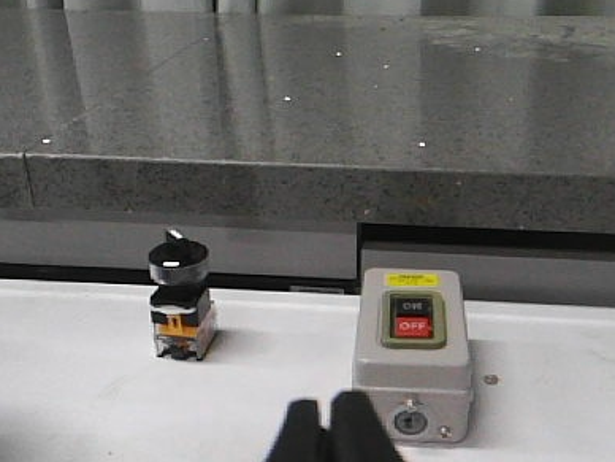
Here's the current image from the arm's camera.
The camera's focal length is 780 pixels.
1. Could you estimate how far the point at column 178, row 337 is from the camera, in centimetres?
Roughly 46.3 cm from the viewpoint.
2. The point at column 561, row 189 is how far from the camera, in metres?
0.482 m or so.
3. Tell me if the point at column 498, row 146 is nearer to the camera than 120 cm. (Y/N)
Y
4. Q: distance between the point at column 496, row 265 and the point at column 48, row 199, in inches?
Approximately 12.1 in.
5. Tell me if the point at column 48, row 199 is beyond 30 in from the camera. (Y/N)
N
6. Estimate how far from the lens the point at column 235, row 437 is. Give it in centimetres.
I'd estimate 40.7 cm.
